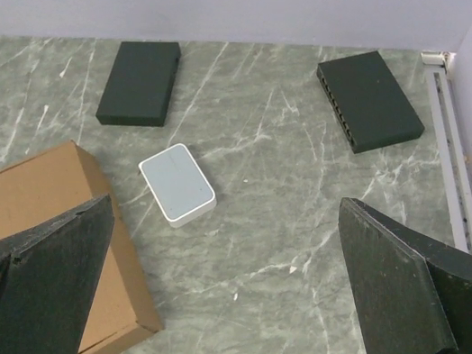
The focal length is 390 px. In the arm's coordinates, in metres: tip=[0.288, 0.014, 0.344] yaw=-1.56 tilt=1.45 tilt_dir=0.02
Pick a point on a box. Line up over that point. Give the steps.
Box: at (15, 198)
Spot straight below the gripper: (258, 338)
Gap right in the picture ≈ -0.288 m
Gap up in the picture ≈ 0.147 m
Picture right, in the arm's axes = (cos(yaw), sin(yaw)) = (cos(-1.56), sin(-1.56)) = (0.011, -1.000)
Picture up, in the arm's axes = (-sin(yaw), cos(yaw)) = (1.000, 0.011)
Move = gap right · picture right + gap up · picture up = -0.288 · (0.011, -1.000) + 0.147 · (1.000, 0.011) = (0.144, 0.290) m
New position = tip + move = (0.288, 0.014) + (0.144, 0.290) = (0.432, 0.304) m
Length of the move = √(0.144² + 0.290²) = 0.324 m
Lined up before the move (within 0.02 m)? 0.324 ≥ 0.02, so no
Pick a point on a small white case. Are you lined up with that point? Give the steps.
Small white case: at (179, 185)
Spot straight below the gripper: (258, 338)
Gap right in the picture ≈ -0.099 m
Gap up in the picture ≈ 0.183 m
Picture right, in the arm's axes = (cos(yaw), sin(yaw)) = (cos(-1.56), sin(-1.56)) = (0.011, -1.000)
Picture up, in the arm's axes = (-sin(yaw), cos(yaw)) = (1.000, 0.011)
Move = gap right · picture right + gap up · picture up = -0.099 · (0.011, -1.000) + 0.183 · (1.000, 0.011) = (0.182, 0.101) m
New position = tip + move = (0.288, 0.014) + (0.182, 0.101) = (0.470, 0.115) m
Length of the move = √(0.182² + 0.101²) = 0.208 m
Lined up (within 0.02 m)? 0.208 ≥ 0.02, so no
